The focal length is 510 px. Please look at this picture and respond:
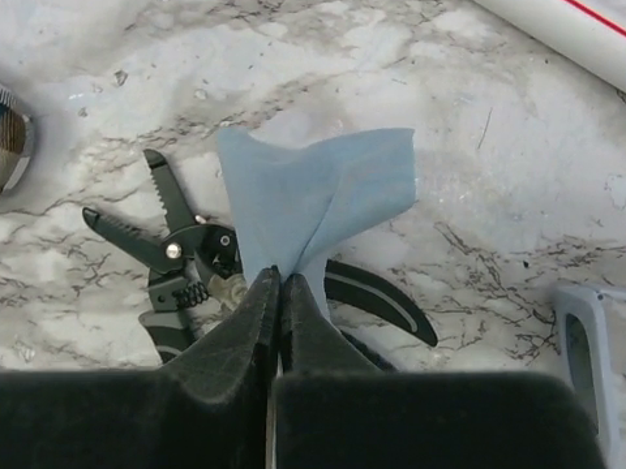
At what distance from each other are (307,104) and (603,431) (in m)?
0.19

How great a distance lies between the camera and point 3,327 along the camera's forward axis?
0.26 meters

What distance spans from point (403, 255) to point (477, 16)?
0.12 m

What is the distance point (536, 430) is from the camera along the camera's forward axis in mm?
31

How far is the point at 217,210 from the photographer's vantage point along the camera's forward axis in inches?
9.66

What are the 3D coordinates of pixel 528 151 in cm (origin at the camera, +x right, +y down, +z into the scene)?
(10.0, -3.9, 23.7)

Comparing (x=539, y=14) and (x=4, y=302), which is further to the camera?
(x=4, y=302)

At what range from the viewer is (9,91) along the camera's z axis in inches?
9.02

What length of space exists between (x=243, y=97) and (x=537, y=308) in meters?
0.17

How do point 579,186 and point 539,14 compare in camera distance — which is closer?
point 539,14

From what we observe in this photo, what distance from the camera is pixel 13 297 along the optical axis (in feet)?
0.83

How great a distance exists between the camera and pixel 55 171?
250mm

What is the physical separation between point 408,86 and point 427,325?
0.364 ft

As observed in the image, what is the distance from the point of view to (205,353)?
88mm

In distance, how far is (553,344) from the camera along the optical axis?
0.24m

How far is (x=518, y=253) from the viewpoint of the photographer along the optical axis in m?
0.24

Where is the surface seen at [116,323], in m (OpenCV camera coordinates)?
(-0.097, 0.044, 0.252)

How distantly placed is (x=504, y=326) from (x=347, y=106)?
0.13m

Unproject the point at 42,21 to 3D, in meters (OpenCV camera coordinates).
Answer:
(-0.134, -0.106, 0.247)

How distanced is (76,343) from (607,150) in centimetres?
27.1

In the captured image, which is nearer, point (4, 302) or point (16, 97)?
point (16, 97)
